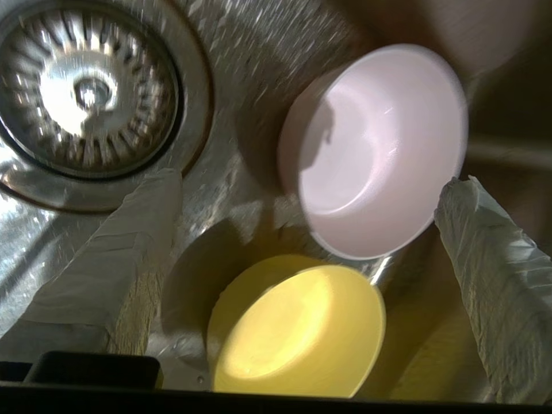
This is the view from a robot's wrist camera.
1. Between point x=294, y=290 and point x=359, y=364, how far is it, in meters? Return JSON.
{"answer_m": 0.073}
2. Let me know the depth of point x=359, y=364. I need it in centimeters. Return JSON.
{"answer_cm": 27.0}
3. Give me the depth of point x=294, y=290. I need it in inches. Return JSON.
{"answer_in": 10.6}
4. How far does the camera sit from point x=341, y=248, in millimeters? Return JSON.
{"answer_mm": 249}
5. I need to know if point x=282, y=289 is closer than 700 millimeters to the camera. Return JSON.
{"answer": true}
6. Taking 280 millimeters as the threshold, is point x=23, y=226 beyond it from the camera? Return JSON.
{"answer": false}
